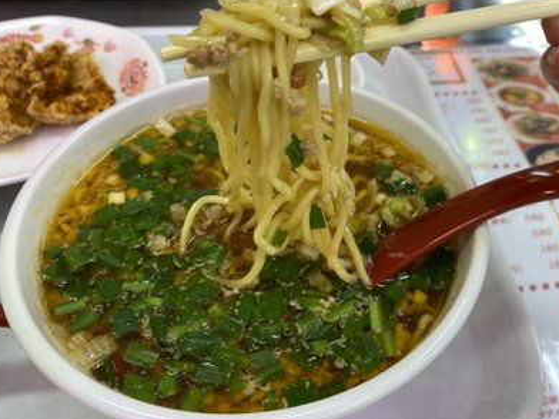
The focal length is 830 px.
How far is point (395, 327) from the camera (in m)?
0.36
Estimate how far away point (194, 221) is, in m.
0.39
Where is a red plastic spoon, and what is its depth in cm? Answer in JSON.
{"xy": [485, 210], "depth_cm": 36.1}
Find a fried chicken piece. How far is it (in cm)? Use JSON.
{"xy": [67, 87], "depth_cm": 48.0}
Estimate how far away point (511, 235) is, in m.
0.44
